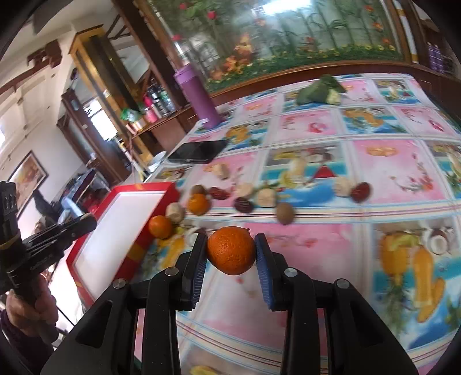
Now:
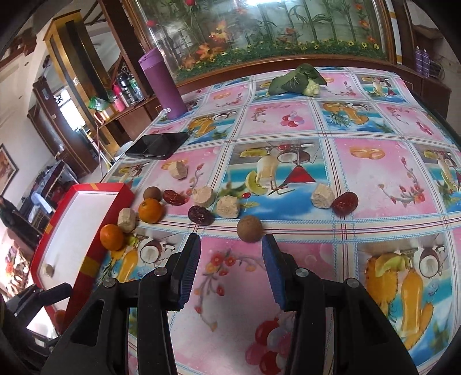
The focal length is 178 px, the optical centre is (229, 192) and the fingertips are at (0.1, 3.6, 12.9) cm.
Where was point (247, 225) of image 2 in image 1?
[282, 212]
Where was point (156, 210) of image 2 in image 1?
[203, 203]
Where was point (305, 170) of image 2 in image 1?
[328, 168]
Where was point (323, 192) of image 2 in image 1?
[344, 184]
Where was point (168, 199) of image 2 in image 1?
[213, 194]
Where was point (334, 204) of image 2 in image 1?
[353, 192]
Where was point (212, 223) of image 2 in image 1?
[253, 212]
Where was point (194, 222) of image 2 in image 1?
[238, 211]
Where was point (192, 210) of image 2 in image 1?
[237, 200]
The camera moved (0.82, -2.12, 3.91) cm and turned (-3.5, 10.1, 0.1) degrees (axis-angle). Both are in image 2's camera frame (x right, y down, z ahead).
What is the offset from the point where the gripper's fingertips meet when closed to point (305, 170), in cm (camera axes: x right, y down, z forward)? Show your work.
Match in image 1: (328, 168)
Lens distortion: too large to triangulate
Estimated depth ~ 18.7 cm
Right of the camera ~ 8.7 cm
Down from the camera ~ -2.5 cm
From the fingertips = (right, down, depth) - fingertips = (8.7, -2.5, 18.7) - (0.1, 3.6, 12.9) = (8.6, -6.1, 5.8) cm
Between the fingers? no
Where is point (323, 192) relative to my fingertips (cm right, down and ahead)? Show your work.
Match in image 1: (344, 184)
Lens distortion: too large to triangulate
Estimated depth ~ 13.9 cm
Right of the camera ~ 8.3 cm
Down from the camera ~ 0.0 cm
From the fingertips = (right, down, depth) - fingertips = (8.3, 0.0, 13.9) - (0.1, 3.6, 12.9) = (8.2, -3.6, 1.0) cm
Between the fingers? no
